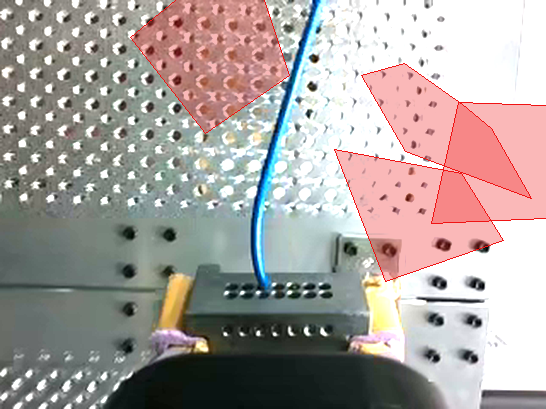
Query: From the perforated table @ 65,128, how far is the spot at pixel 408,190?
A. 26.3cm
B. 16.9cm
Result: A.
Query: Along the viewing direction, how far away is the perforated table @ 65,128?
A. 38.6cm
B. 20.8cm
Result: A.
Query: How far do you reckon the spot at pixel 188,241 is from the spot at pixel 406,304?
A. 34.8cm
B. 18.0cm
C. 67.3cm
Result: B.
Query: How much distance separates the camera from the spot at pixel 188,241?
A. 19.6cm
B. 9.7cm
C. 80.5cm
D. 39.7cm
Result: D.
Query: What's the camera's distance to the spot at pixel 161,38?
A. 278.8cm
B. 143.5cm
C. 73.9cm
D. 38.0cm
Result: D.
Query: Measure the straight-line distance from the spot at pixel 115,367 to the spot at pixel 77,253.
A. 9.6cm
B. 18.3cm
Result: A.
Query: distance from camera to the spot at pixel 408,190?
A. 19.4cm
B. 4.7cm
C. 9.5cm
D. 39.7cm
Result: D.
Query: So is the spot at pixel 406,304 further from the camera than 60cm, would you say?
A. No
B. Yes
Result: A.
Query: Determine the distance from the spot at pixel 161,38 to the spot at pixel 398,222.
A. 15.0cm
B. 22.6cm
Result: B.
